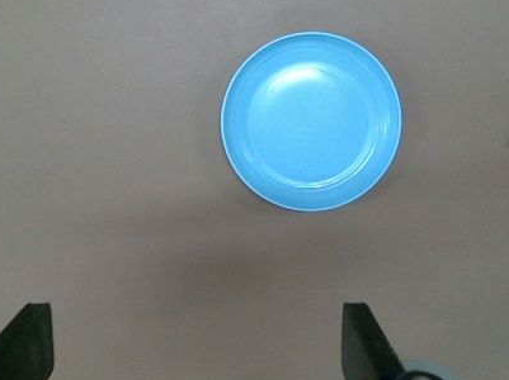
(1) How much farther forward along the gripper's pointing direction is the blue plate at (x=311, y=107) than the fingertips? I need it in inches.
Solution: 15.6 inches in the pointing direction.
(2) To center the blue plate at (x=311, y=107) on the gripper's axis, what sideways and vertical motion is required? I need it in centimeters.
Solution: It's 10.1 centimeters to the right and 5.2 centimeters up.
